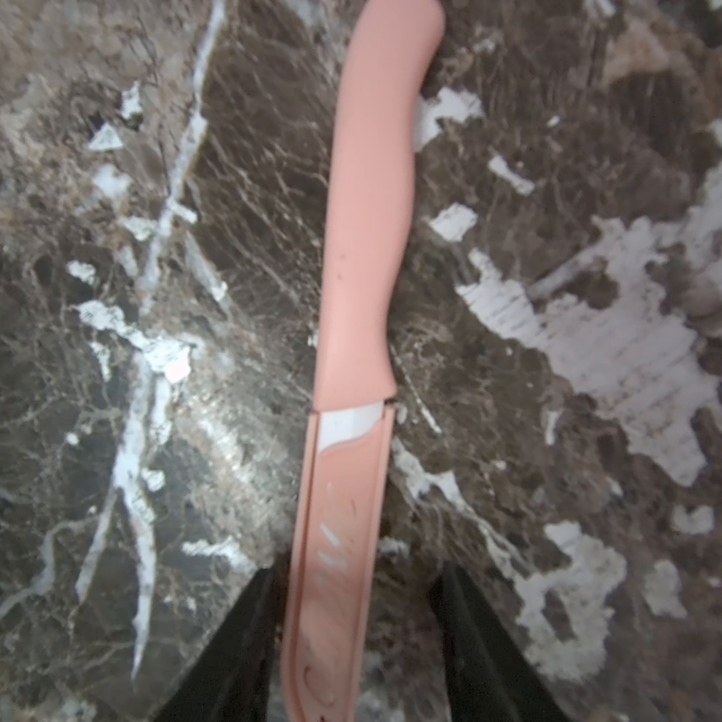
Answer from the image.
Tell me the gap between the fingertips and the pink fruit knife.
(A) 11.6cm (B) 23.5cm
(A)
